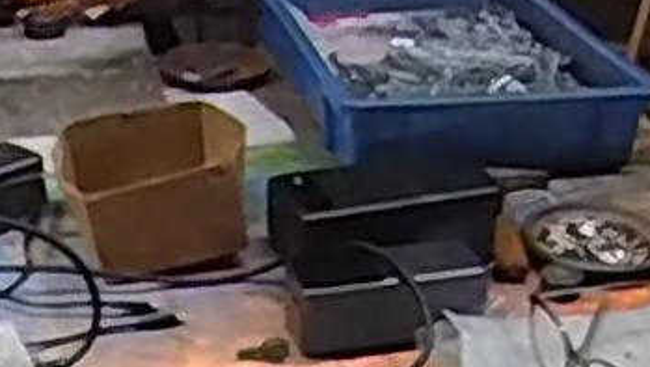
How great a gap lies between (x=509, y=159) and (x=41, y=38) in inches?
16.98

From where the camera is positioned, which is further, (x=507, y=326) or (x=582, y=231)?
(x=582, y=231)

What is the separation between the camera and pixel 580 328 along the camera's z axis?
822 mm

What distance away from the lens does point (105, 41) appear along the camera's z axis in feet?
3.833

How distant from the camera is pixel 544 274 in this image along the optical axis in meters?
0.889

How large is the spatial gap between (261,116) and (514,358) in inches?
17.10

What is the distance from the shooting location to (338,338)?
0.886 meters

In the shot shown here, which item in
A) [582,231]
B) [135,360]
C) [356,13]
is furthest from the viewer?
[356,13]

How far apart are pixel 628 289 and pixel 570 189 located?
0.172m

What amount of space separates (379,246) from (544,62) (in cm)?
37.2

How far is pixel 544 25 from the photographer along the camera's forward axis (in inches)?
46.84

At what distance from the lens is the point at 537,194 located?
0.994 meters

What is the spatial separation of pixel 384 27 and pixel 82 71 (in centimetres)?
34.7

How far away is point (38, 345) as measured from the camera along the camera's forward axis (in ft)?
2.659

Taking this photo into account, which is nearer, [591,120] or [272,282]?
[272,282]

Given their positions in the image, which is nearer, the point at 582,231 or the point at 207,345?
the point at 207,345

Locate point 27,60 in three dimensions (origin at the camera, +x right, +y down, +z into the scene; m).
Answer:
(-0.251, -0.103, 1.094)

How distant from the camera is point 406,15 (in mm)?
1304

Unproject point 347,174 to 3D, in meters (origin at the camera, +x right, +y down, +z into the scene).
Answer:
(0.018, -0.007, 1.030)

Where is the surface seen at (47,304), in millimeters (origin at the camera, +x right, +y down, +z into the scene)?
(-187, 82, 864)

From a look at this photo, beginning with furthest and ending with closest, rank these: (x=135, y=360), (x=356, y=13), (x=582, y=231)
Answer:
(x=356, y=13), (x=582, y=231), (x=135, y=360)

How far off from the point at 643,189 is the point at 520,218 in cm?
12.5

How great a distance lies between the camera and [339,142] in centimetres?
103.4
